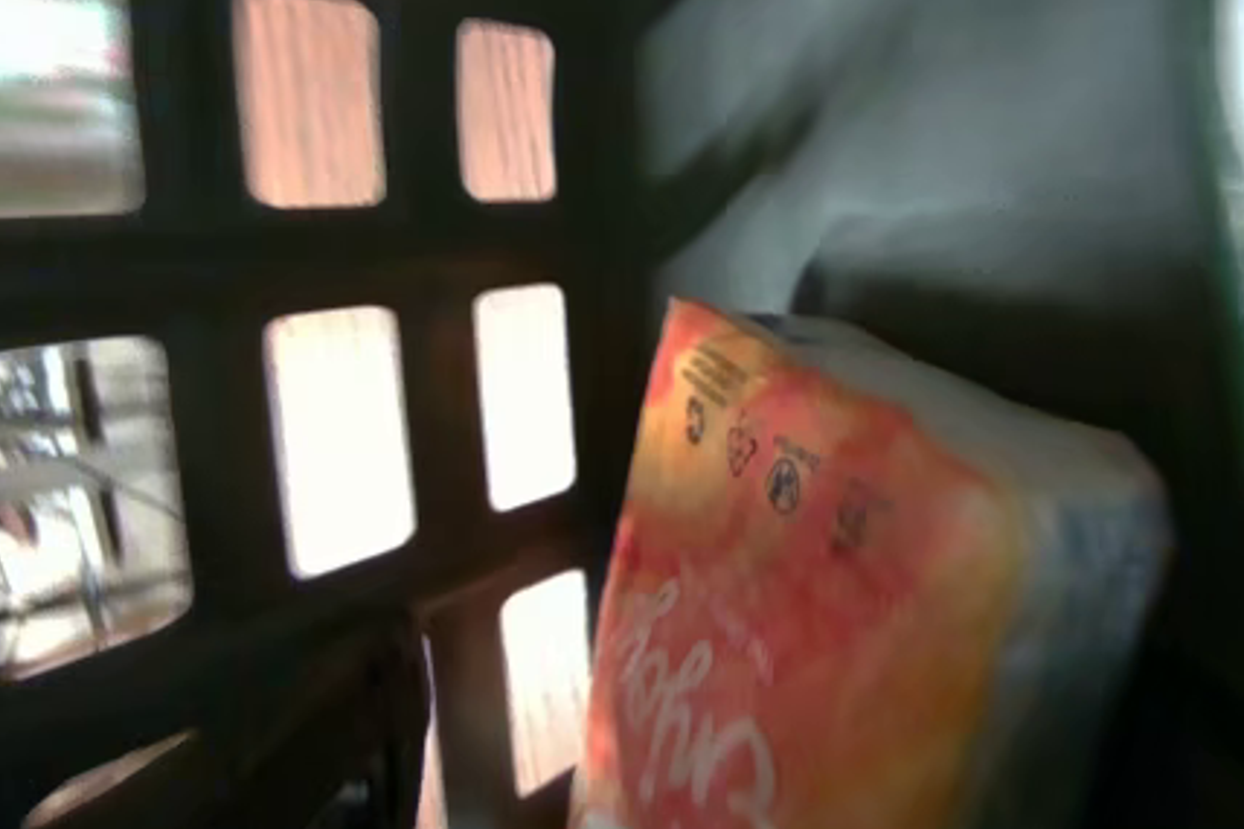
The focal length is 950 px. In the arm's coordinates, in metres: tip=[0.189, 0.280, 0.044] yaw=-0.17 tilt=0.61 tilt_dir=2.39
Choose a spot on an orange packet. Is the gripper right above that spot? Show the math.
Orange packet: pixel (815, 589)
Going straight down, the gripper lands at: (723, 662)
Gap right in the image ≈ 0.015 m
Gap up in the image ≈ 0.015 m
Image right, in the arm's axes = (cos(yaw), sin(yaw)) = (cos(-0.17), sin(-0.17)) = (0.986, -0.169)
Image up, in the arm's axes = (-sin(yaw), cos(yaw)) = (0.169, 0.986)
Move = gap right × image right + gap up × image up = 0.015 × (0.986, -0.169) + 0.015 × (0.169, 0.986) = (0.017, 0.012) m
Goal = tip + move = (0.189, 0.280) + (0.017, 0.012) = (0.206, 0.292) m
Distance to move = √(0.017² + 0.012²) = 0.021 m
Lined up (within 0.02 m)? 0.021 ≥ 0.02, so no
